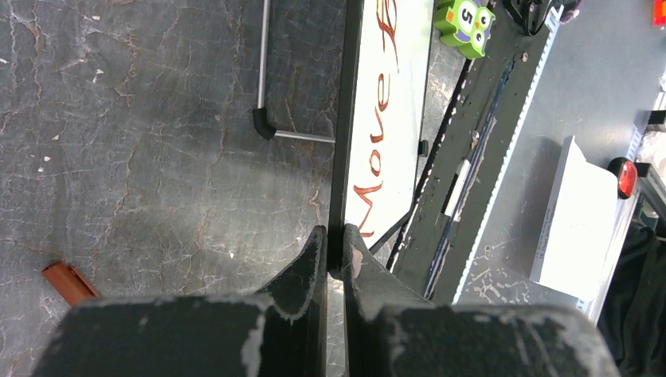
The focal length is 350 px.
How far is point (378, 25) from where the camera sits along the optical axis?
5.78 inches

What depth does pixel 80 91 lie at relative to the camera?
0.211 m

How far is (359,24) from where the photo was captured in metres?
0.126

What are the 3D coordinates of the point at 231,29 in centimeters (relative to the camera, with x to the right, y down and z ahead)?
(-7.4, -11.6, 25.1)

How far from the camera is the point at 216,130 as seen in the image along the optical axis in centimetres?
25.5

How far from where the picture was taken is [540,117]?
46.9 centimetres

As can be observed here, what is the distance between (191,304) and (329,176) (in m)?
0.276

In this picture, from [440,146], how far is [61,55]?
0.330 metres

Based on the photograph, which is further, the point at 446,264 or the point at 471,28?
the point at 446,264

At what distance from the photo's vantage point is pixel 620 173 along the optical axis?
572 millimetres

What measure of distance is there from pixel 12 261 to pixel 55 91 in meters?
0.104

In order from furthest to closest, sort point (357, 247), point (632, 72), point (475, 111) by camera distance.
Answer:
1. point (632, 72)
2. point (475, 111)
3. point (357, 247)

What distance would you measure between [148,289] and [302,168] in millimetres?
146

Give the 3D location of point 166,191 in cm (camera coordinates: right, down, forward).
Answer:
(-11.7, 0.2, 24.3)

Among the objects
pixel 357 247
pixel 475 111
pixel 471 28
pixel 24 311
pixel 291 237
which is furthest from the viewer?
pixel 475 111

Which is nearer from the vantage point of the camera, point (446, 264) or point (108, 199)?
point (108, 199)

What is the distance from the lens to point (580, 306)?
60.6 centimetres

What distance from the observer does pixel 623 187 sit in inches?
22.77

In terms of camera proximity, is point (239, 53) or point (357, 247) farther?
point (239, 53)

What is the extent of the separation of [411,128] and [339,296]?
21.3 centimetres

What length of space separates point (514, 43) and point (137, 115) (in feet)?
1.382

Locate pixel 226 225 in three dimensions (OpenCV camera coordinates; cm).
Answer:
(-8.2, 2.8, 26.8)

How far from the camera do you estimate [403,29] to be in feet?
0.665
